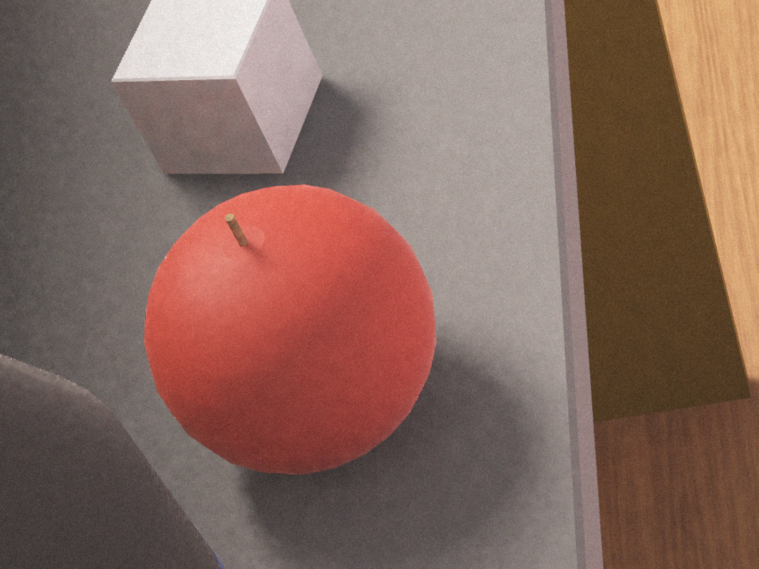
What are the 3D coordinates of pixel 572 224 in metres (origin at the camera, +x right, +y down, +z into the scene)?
(0.060, -0.019, 0.536)

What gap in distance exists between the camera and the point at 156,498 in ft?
0.85

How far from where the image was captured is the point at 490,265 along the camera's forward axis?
0.51 meters

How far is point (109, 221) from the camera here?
1.901 ft

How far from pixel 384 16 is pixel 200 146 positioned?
86 millimetres

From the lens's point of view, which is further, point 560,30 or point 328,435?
point 560,30

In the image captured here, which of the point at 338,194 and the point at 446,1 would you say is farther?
the point at 446,1

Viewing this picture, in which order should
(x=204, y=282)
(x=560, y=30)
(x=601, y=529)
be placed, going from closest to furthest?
1. (x=204, y=282)
2. (x=560, y=30)
3. (x=601, y=529)

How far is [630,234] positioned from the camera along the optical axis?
1150 mm

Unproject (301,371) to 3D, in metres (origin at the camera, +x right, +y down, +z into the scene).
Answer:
(-0.020, 0.022, 0.433)

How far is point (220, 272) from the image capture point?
0.44 metres

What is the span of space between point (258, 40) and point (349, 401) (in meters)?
0.16

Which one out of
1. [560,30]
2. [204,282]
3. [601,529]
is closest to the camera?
[204,282]

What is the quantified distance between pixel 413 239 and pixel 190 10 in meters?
0.11

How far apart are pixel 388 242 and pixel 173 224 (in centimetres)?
13.5

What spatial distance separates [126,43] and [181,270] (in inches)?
8.41

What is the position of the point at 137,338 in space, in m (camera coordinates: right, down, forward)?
(-0.076, 0.017, 0.540)

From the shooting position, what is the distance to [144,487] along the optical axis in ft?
0.83

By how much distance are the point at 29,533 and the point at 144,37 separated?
35.1 cm

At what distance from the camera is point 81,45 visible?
648 mm

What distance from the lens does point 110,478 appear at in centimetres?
24.8

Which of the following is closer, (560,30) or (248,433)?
(248,433)

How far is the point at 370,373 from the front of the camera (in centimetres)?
44.0
